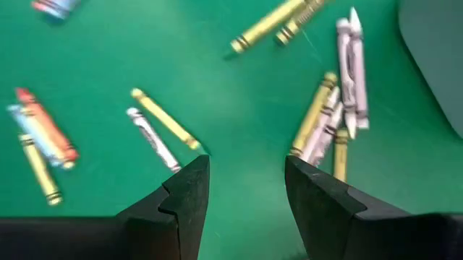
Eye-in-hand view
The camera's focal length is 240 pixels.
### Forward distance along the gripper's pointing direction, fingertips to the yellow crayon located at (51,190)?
10.3 cm

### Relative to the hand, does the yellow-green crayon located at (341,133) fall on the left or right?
Right

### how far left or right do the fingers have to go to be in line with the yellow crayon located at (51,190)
Left: 19.3 cm

